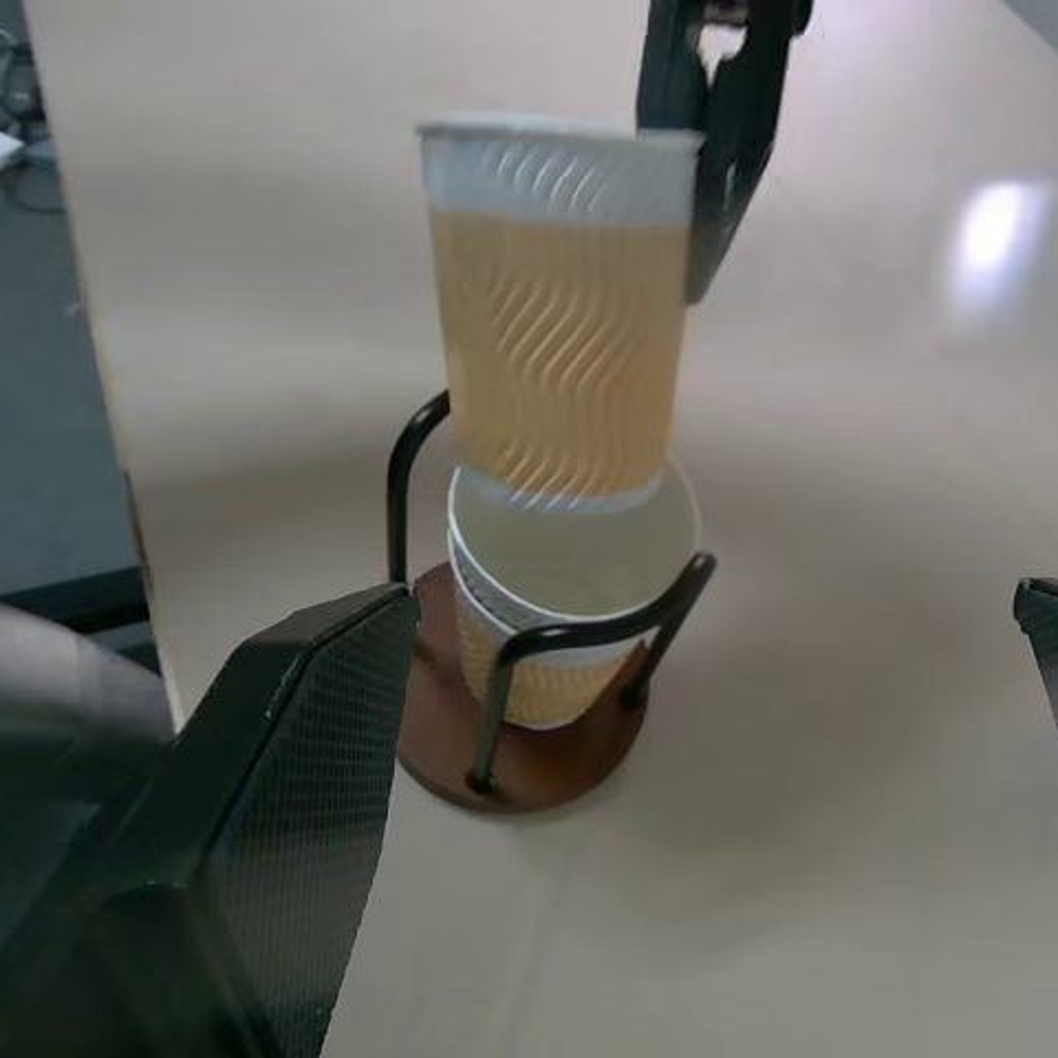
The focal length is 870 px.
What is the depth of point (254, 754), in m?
0.064
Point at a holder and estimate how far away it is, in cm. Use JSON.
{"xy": [556, 765], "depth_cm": 31.3}
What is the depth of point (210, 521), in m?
0.341
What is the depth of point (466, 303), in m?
0.188
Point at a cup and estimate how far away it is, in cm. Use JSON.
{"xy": [563, 221], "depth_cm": 17.3}
